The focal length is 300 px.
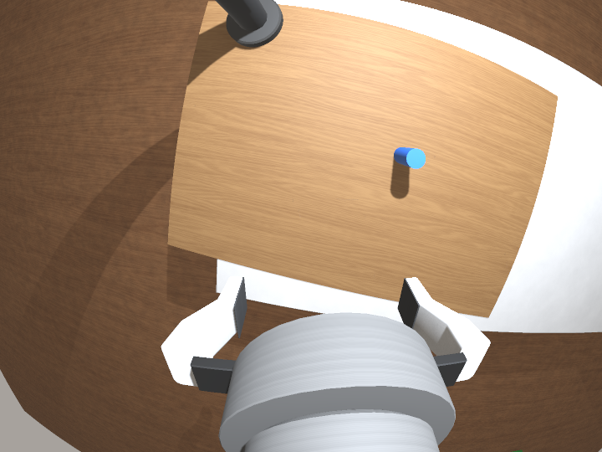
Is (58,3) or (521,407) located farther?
(521,407)

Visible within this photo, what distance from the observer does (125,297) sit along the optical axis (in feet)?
4.97

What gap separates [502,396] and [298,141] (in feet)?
6.97

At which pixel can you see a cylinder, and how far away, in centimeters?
[410,157], 35.1 centimeters

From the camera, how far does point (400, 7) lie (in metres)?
0.36

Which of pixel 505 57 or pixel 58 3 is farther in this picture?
pixel 58 3

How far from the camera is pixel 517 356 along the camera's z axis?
1.35m

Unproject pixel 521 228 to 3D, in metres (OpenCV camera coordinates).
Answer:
(0.400, 0.004, 0.435)

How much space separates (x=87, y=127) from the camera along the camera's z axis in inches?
49.24

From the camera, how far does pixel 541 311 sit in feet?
1.56

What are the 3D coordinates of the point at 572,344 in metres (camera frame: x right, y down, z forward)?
(1.838, 0.802, 1.287)

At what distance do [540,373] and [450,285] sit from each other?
1862 mm

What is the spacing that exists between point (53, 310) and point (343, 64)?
2565 millimetres

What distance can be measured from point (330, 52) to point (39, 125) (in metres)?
1.95

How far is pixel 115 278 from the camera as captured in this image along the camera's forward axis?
148.7 centimetres

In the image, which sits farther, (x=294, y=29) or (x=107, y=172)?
(x=107, y=172)

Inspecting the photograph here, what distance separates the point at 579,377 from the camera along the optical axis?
53.52 inches

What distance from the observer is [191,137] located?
1.506 feet
